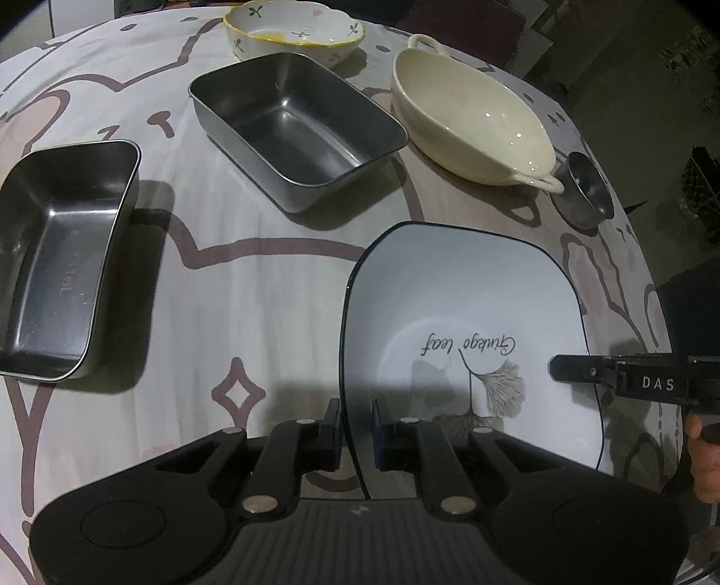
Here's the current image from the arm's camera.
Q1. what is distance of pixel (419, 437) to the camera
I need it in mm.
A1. 95 mm

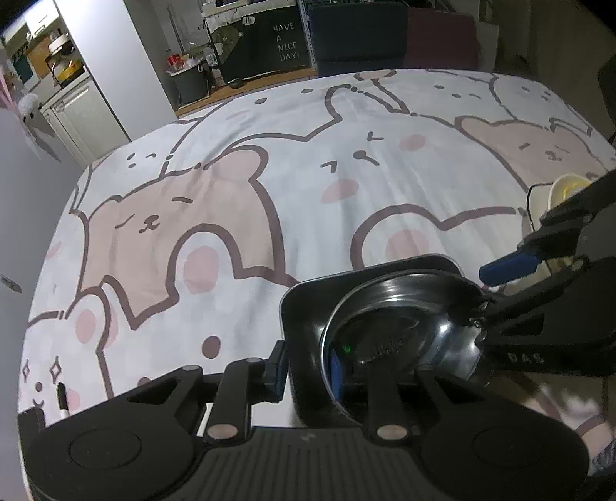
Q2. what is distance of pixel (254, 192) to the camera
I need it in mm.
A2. 333 mm

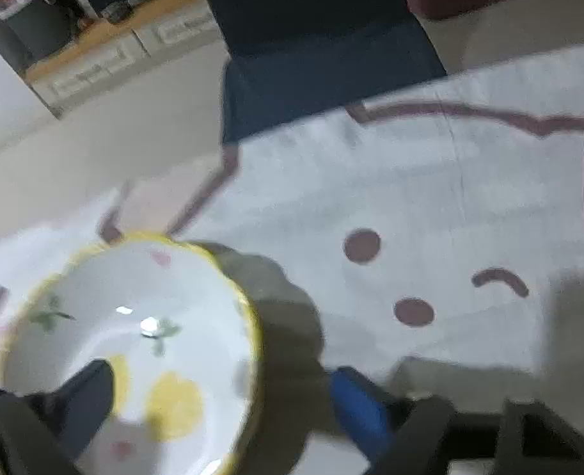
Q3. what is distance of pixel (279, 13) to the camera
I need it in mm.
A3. 838 mm

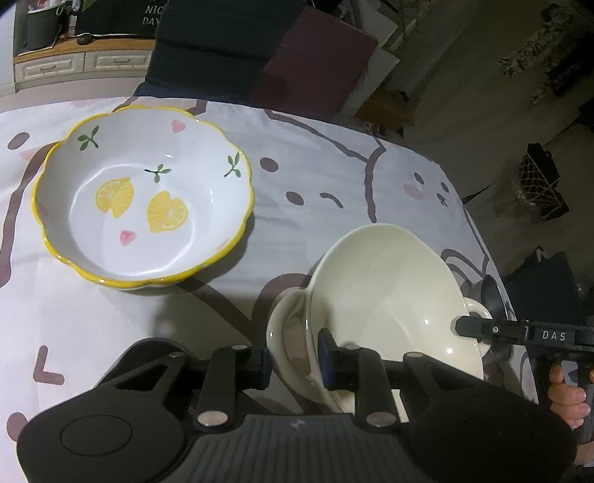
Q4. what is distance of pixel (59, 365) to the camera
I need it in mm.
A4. 110 mm

